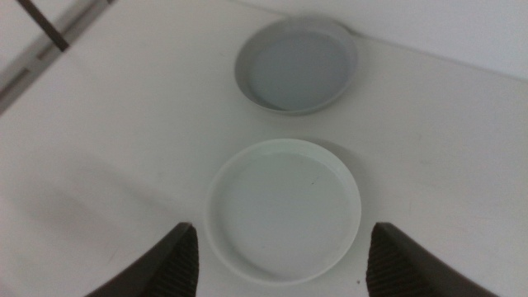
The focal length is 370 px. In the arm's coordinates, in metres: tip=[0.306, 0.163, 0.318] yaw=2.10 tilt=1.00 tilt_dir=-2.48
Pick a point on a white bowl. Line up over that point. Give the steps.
White bowl: pixel (288, 266)
Where the gripper would land: below the picture
Error right in the picture ≈ -0.039 m
Error up in the picture ≈ 0.099 m
Picture right, in the arm's axes = (cos(yaw), sin(yaw)) = (cos(2.10), sin(2.10)) = (-0.505, 0.863)
Picture up, in the arm's axes = (-sin(yaw), cos(yaw)) = (-0.863, -0.505)
Move = error right × picture right + error up × picture up = -0.039 × (-0.505, 0.863) + 0.099 × (-0.863, -0.505) = (-0.066, -0.084) m
New position = tip + move = (0.306, 0.163) + (-0.066, -0.084) = (0.240, 0.079) m
Length of the move = √((-0.066)² + (-0.084)²) = 0.107 m
Lined up before moving (within 0.02 m)? 0.107 ≥ 0.02, so no
